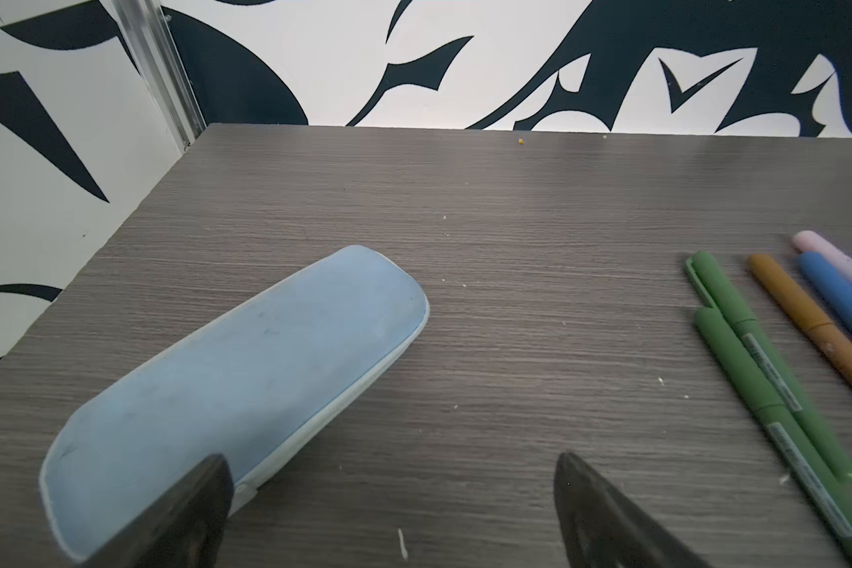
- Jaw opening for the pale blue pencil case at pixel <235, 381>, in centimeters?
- 7.2 centimeters
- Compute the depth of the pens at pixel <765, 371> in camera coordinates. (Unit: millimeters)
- 185 millimeters
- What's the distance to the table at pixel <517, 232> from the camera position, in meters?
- 0.273 meters
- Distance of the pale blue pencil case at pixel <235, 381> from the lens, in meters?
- 0.146 meters
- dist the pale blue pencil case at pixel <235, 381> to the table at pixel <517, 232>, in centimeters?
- 23.0 centimeters
